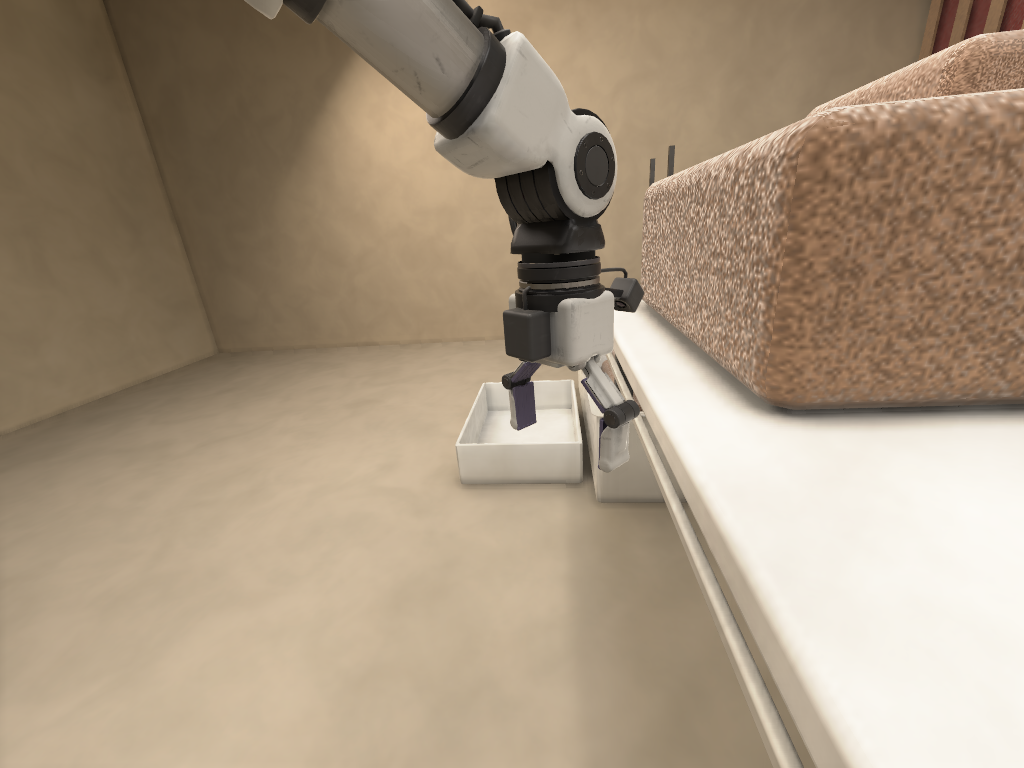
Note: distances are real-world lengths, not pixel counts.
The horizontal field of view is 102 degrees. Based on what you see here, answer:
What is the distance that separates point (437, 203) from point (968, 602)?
14.927 ft

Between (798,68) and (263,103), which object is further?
(263,103)

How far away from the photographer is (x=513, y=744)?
0.997 metres

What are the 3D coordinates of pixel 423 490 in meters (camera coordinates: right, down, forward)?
(-0.430, 0.517, 2.020)

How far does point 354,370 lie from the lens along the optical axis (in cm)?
397.9

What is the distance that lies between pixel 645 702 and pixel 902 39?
5259 millimetres

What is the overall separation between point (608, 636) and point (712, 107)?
14.316 feet

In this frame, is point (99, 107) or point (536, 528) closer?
point (536, 528)

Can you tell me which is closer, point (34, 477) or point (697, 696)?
point (697, 696)

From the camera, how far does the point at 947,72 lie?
2.584ft

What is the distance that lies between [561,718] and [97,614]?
1626 mm

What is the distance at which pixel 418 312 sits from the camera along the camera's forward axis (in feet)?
15.299

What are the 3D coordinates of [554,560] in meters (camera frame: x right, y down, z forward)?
(0.157, 0.652, 1.536)

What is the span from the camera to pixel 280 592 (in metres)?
1.488

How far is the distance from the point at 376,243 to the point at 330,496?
3210 millimetres

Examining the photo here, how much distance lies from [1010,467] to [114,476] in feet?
11.236

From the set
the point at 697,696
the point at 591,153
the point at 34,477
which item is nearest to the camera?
the point at 591,153

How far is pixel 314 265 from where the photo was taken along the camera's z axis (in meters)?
4.583

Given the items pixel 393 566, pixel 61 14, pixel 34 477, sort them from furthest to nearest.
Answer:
pixel 61 14
pixel 34 477
pixel 393 566

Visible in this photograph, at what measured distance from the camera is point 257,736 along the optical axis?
1.054m

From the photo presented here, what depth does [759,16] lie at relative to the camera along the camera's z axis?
3489mm

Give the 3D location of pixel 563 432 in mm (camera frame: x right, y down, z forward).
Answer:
(302, 284, 2437)

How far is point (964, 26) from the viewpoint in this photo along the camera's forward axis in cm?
304.8
